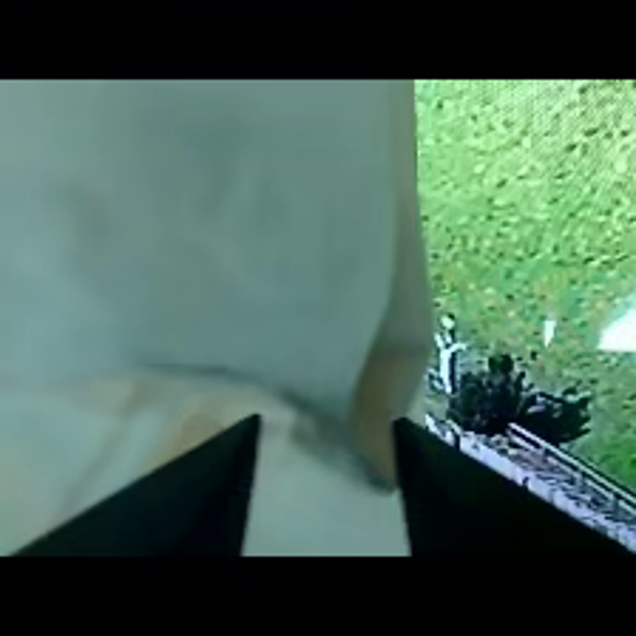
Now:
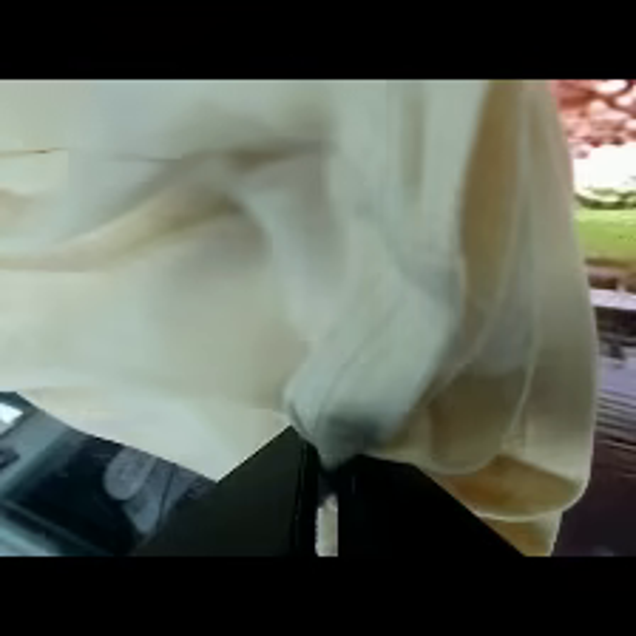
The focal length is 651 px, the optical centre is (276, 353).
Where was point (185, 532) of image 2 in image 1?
on the gripper
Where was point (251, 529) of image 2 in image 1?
on the gripper
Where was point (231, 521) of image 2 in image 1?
on the gripper
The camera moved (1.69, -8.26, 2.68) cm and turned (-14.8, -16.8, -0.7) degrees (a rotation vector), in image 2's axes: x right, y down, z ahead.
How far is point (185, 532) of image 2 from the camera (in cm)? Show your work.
Match in image 1: it moves with the camera, so can't triangulate
Estimated depth ≈ 11.0 cm
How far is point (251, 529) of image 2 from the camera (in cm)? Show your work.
Match in image 1: it moves with the camera, so can't triangulate
Estimated depth ≈ 11.0 cm
